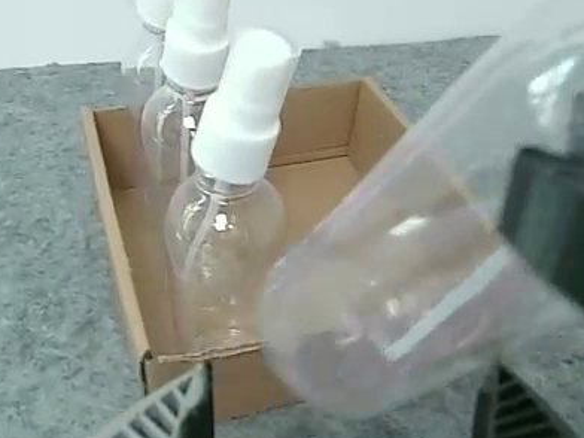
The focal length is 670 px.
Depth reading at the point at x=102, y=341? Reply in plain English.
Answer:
Roughly 304 millimeters.
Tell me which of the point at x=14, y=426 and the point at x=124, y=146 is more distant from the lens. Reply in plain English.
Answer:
The point at x=124, y=146 lies farther out.
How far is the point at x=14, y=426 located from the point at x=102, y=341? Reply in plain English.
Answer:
53 millimeters or so.
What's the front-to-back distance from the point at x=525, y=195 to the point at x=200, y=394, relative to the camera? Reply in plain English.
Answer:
27 millimeters farther.
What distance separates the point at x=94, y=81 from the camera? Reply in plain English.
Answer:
I'd estimate 494 millimeters.
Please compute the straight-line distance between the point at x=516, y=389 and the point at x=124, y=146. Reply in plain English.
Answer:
Around 292 millimeters, point to point.
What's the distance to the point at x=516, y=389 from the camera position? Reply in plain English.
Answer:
About 115 millimeters.
